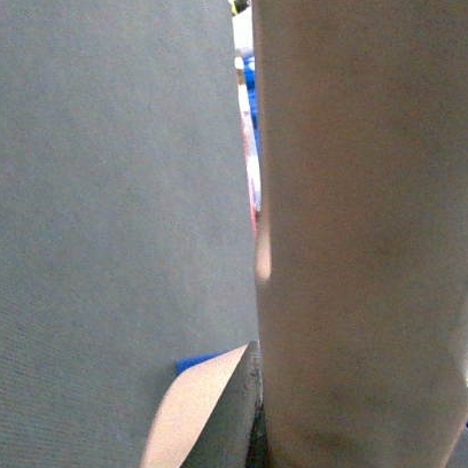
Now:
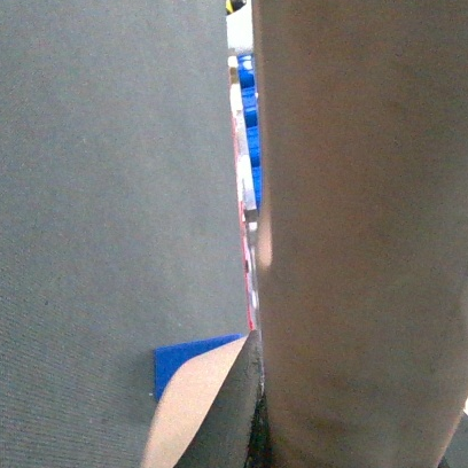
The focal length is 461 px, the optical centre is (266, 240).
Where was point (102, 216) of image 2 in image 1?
[121, 233]
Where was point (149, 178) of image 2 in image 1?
[164, 191]
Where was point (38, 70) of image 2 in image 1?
[56, 95]
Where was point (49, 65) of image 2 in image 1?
[66, 89]
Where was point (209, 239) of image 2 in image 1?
[223, 247]
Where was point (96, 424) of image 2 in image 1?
[124, 440]
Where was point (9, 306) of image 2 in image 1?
[38, 330]
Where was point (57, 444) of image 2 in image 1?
[88, 461]
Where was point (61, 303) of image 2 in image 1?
[86, 323]
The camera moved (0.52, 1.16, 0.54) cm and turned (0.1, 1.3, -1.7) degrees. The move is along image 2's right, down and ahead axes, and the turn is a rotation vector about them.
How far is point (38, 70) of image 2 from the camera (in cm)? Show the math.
Same point in image 1: (56, 95)
Lens distortion: small
Without the rotation = (56, 95) rotated by (-0.1, -1.3, 1.7) degrees = (48, 88)
Parallax in y = 88 - 70 = 18 px
Pixels from centre = 88 - 240 = -152 px
Depth = (focal length · move down - pixels from centre · move ahead) / parallax = (461 · 1.16 - (-152) · 0.54) / 18 = (534.76 - (-82.08)) / 18 = 616.84 / 18 = 34.3 cm
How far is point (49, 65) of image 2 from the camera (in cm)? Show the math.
Same point in image 1: (66, 89)
Lens distortion: small
Without the rotation = (66, 89) rotated by (-0.1, -1.3, 1.7) degrees = (58, 82)
Parallax in y = 82 - 65 = 17 px
Pixels from centre = 82 - 240 = -158 px
Depth = (focal length · move down - pixels from centre · move ahead) / parallax = (461 · 1.16 - (-158) · 0.54) / 17 = (534.76 - (-85.32)) / 17 = 620.08 / 17 = 36.5 cm
